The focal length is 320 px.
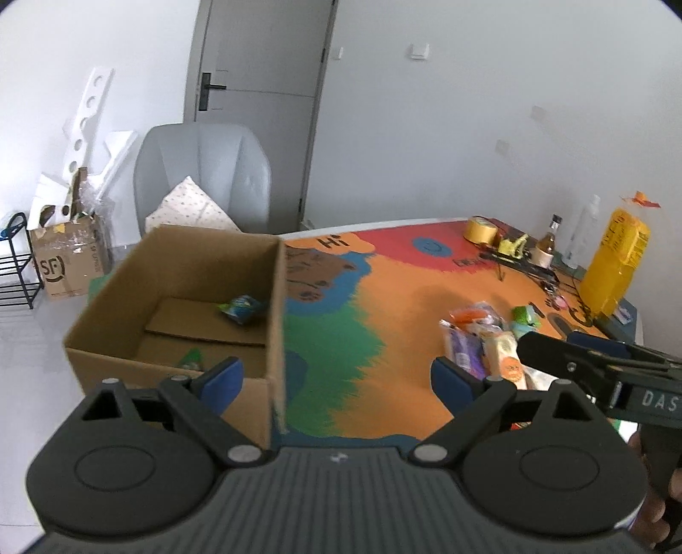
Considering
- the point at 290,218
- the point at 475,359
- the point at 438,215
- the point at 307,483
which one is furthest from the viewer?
the point at 290,218

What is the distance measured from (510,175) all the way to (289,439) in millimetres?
1124

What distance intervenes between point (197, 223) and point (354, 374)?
809 mm

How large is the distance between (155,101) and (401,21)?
134.5 cm

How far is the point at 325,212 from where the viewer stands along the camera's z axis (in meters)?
2.017

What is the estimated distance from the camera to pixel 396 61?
126.3cm

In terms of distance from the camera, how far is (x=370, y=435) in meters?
0.264

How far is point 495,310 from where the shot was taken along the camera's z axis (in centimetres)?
48.1

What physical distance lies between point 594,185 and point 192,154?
51.84 inches

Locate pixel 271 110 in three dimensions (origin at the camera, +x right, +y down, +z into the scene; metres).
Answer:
(-0.410, -1.074, 1.715)

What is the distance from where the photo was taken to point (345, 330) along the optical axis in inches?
15.14

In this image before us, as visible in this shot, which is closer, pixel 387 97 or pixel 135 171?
pixel 135 171

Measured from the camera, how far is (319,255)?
0.537m

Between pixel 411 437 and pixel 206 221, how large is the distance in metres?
0.901

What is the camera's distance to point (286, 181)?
2.059 m

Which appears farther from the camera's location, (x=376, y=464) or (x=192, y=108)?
(x=192, y=108)

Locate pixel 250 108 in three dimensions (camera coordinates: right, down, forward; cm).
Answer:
(-52.2, -105.6, 163.3)

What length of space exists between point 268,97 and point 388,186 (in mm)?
944

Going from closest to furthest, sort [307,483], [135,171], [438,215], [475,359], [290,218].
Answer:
[307,483], [475,359], [135,171], [438,215], [290,218]

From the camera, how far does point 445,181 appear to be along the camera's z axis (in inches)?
48.59

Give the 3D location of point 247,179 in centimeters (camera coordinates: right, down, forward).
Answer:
(-30.7, -35.8, 100.2)

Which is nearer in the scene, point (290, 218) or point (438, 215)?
point (438, 215)

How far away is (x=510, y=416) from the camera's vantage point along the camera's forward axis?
8.4cm
